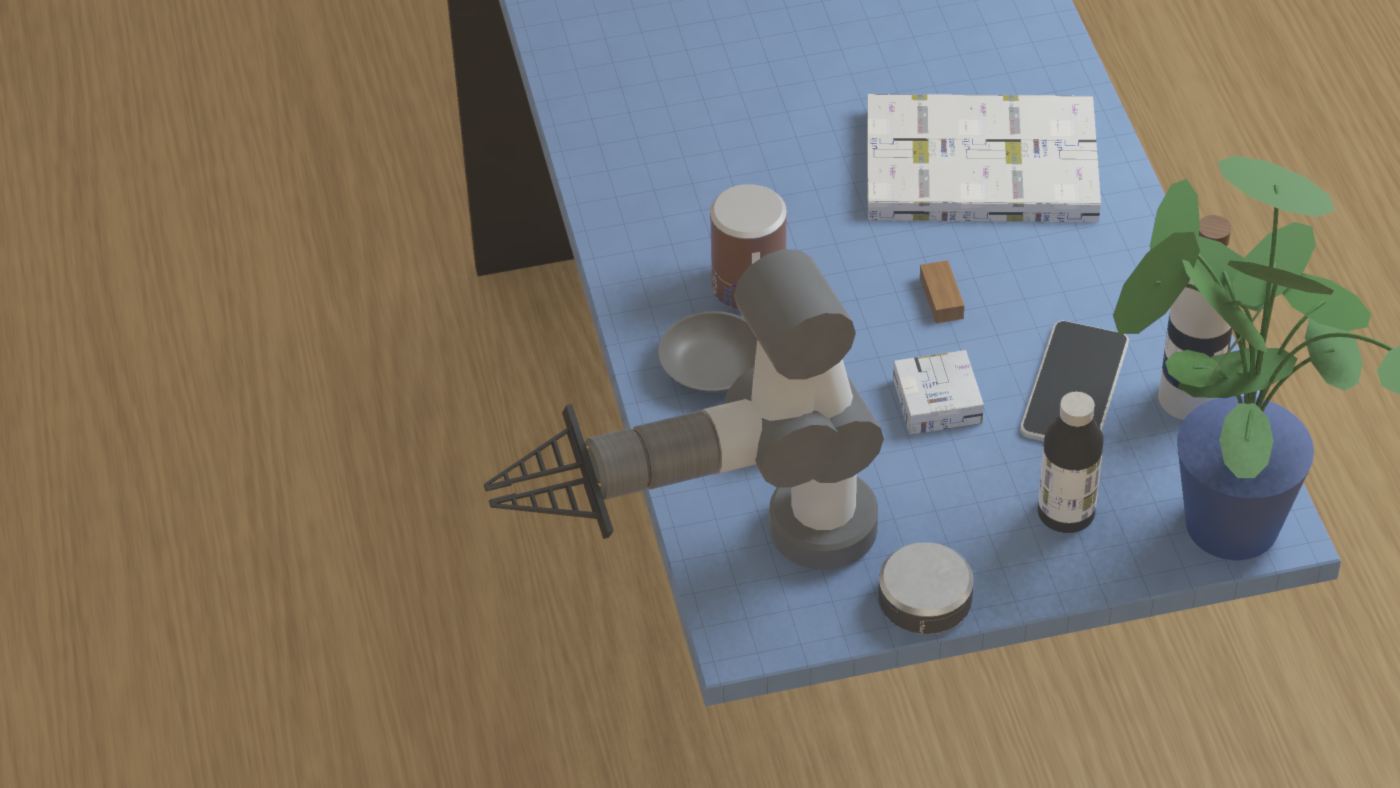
measured distance the bowl at (708, 350) to the spot at pixel (82, 523) (m): 1.31
measured depth of the bottle at (1071, 466) (m): 2.82
the spot at pixel (907, 97) range from camera (m): 3.26
which farther the block at (942, 291) or the spot at pixel (82, 523): spot at pixel (82, 523)
farther item, the phone at (1074, 370) vs the spot at pixel (1112, 71): spot at pixel (1112, 71)
camera range to the bowl at (708, 350) (m): 3.05
straight-line distance the bottle at (1071, 466) to the block at (942, 291) (m): 0.32
